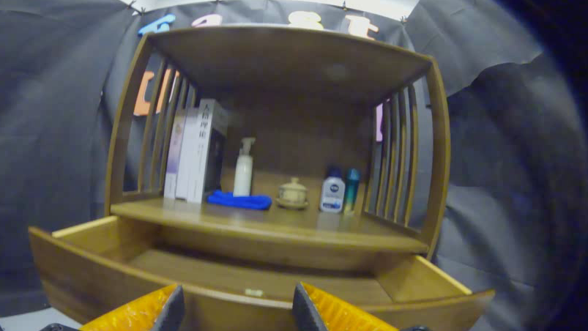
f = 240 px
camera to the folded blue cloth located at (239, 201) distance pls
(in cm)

Approximately 50.6 cm

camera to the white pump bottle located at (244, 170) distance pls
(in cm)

Approximately 60.7 cm

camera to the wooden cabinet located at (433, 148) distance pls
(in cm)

Approximately 36.0 cm

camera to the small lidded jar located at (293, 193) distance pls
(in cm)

Approximately 57.9 cm

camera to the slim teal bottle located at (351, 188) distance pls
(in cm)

Approximately 65.1 cm

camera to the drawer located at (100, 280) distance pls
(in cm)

Approximately 12.2 cm

